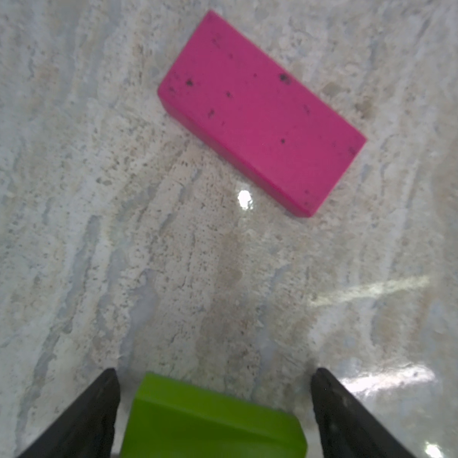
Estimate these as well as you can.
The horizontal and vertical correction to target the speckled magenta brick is 0 cm to the right and 9 cm up.
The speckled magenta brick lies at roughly 8 cm from the camera.
